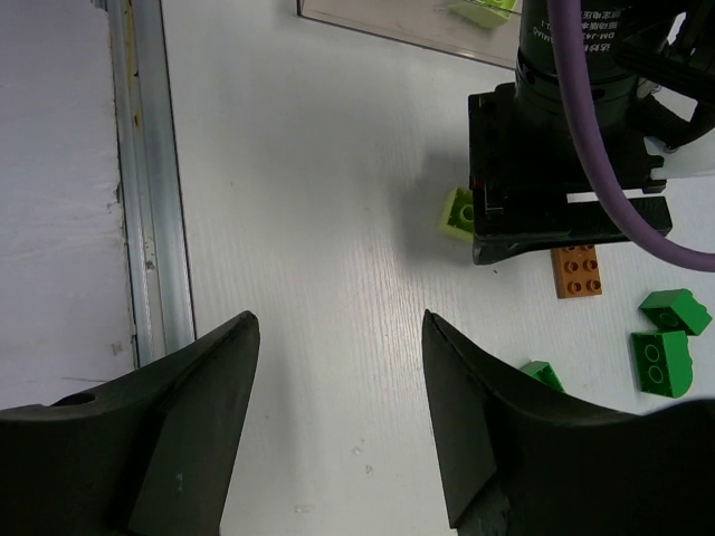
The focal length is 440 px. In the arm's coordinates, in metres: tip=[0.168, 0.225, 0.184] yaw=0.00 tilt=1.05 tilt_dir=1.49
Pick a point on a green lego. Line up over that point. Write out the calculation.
Green lego: pixel (664, 363)
Where the gripper would land: (315, 334)
Gap right in the picture ≈ 0.256 m
Gap up in the picture ≈ -0.019 m
Picture right, in the arm's axes = (cos(yaw), sin(yaw)) = (cos(0.00), sin(0.00)) = (1.000, 0.000)
Picture up, in the arm's axes = (-sin(yaw), cos(yaw)) = (0.000, 1.000)
Move = gap right × picture right + gap up × picture up = 0.256 × (1.000, 0.000) + (-0.019) × (0.000, 1.000) = (0.256, -0.019) m
Goal = tip + move = (0.168, 0.225) + (0.256, -0.019) = (0.424, 0.206) m
Distance to move = √(0.256² + (-0.019)²) = 0.257 m
Lined up already (within 0.02 m)? 0.257 ≥ 0.02, so no
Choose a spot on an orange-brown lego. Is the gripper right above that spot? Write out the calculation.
Orange-brown lego: pixel (577, 274)
Where the gripper would land: (315, 334)
Gap right in the picture ≈ 0.201 m
Gap up in the picture ≈ 0.049 m
Picture right, in the arm's axes = (cos(yaw), sin(yaw)) = (cos(0.00), sin(0.00)) = (1.000, 0.000)
Picture up, in the arm's axes = (-sin(yaw), cos(yaw)) = (0.000, 1.000)
Move = gap right × picture right + gap up × picture up = 0.201 × (1.000, 0.000) + 0.049 × (0.000, 1.000) = (0.201, 0.049) m
Goal = tip + move = (0.168, 0.225) + (0.201, 0.049) = (0.369, 0.274) m
Distance to move = √(0.201² + 0.049²) = 0.207 m
Lined up (within 0.02 m)? 0.207 ≥ 0.02, so no
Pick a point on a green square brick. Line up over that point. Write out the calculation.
Green square brick: pixel (458, 217)
Where the gripper would land: (315, 334)
Gap right in the picture ≈ 0.102 m
Gap up in the picture ≈ 0.087 m
Picture right, in the arm's axes = (cos(yaw), sin(yaw)) = (cos(0.00), sin(0.00)) = (1.000, 0.000)
Picture up, in the arm's axes = (-sin(yaw), cos(yaw)) = (0.000, 1.000)
Move = gap right × picture right + gap up × picture up = 0.102 × (1.000, 0.000) + 0.087 × (0.000, 1.000) = (0.102, 0.087) m
Goal = tip + move = (0.168, 0.225) + (0.102, 0.087) = (0.270, 0.312) m
Distance to move = √(0.102² + 0.087²) = 0.134 m
Lined up already (within 0.02 m)? 0.134 ≥ 0.02, so no
